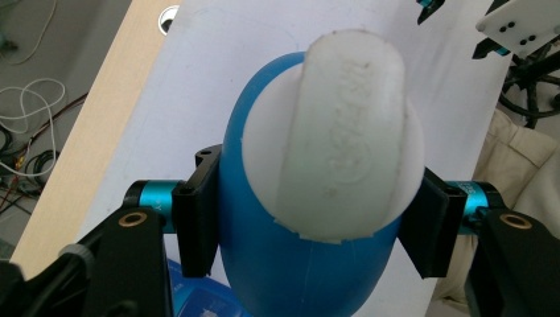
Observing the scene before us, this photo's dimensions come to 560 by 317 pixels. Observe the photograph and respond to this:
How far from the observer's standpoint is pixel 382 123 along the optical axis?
60 mm

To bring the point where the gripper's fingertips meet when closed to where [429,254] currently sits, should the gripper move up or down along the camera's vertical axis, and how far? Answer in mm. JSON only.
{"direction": "down", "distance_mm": 21}

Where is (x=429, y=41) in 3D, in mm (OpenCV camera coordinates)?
(226, -177, 431)

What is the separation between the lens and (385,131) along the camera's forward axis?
0.197 ft

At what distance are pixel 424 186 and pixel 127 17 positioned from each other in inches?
21.65

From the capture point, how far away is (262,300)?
0.287ft

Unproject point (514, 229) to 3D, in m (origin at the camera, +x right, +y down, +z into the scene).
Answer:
(0.055, 0.017, 0.067)

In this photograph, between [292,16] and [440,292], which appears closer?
[292,16]

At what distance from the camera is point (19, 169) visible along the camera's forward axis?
1133 millimetres

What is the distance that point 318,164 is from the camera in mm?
62

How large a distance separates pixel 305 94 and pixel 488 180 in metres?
0.579

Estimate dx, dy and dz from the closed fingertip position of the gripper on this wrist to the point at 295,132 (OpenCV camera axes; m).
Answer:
(-0.006, -0.013, -0.052)

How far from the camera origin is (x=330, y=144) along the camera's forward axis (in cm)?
6.0

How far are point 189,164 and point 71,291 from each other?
0.375 meters

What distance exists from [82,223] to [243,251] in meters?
0.449

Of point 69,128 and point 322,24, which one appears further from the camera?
point 69,128

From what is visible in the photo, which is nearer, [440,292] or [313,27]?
[313,27]

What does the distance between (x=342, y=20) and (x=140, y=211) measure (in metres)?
0.452

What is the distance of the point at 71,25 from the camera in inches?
48.07

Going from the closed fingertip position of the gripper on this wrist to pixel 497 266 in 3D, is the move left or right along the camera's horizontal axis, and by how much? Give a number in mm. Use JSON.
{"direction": "right", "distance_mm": 37}

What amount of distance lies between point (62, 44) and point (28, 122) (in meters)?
0.358

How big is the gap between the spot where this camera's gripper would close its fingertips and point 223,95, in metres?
0.351

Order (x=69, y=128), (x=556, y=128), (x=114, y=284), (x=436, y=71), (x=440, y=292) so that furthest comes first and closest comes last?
(x=69, y=128) > (x=556, y=128) > (x=440, y=292) > (x=436, y=71) > (x=114, y=284)

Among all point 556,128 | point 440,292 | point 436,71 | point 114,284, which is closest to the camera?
point 114,284

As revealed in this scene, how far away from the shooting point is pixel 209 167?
90mm

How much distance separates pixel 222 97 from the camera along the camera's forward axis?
435 millimetres

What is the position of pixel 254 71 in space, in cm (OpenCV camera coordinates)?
(-4.0, -13.2, 43.7)
